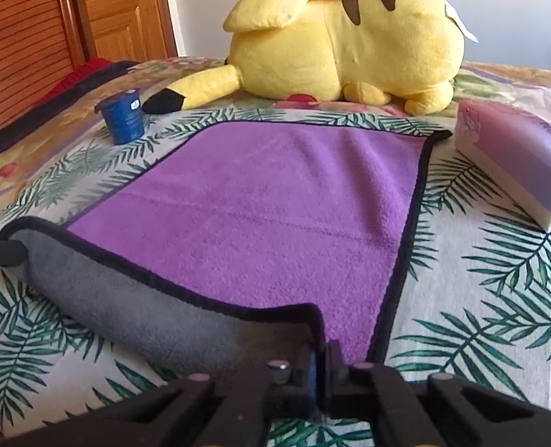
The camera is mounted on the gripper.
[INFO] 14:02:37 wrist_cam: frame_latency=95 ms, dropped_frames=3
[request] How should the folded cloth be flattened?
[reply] Grip the black edge of the folded end, lift it gently and lay it back out flat.
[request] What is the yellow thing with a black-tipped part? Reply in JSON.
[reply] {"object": "plush toy"}
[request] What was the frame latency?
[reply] 95 ms
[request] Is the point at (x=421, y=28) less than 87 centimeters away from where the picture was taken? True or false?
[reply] true
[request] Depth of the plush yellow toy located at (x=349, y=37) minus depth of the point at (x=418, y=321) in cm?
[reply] Around 29.6 centimeters deeper.
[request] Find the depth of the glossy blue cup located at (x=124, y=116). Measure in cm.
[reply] 45.1 centimeters from the camera.
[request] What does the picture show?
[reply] A purple cloth with black edging and one end folded over to show its grey underside lies on a leaf-patterned cover, with a yellow plush toy, a small blue cup and a pink package around it.
